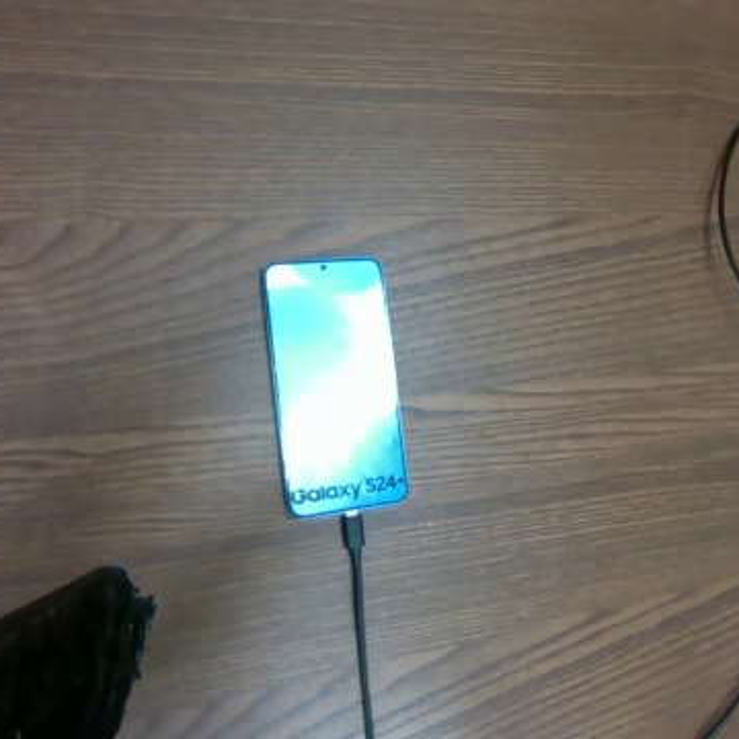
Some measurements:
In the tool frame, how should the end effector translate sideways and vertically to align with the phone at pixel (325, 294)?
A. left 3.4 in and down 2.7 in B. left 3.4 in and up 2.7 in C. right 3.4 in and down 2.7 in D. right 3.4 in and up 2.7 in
A
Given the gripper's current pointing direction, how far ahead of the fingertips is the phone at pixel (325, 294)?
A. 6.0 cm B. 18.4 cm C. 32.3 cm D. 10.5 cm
C
